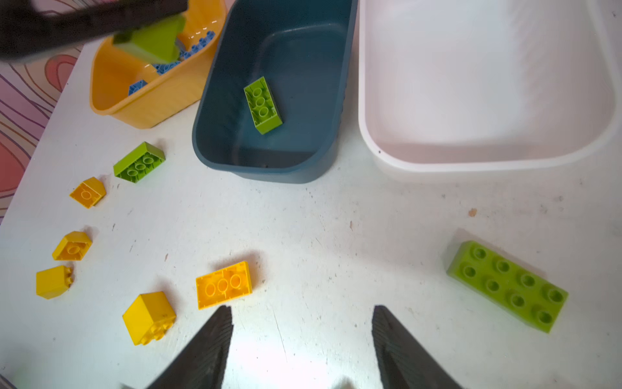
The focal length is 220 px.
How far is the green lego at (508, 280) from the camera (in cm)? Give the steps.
Physical size ≈ 3.2 cm
Edges: (497, 302), (518, 264)
Size in the image = √((518 − 497)² + (302 − 264)²) = 43 px
Distance = focal length × physical size ÷ size in the image = 220 × 3.2 ÷ 43 = 16.4 cm
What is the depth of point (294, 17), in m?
0.305
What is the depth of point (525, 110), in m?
0.204
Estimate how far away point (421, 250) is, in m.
0.205
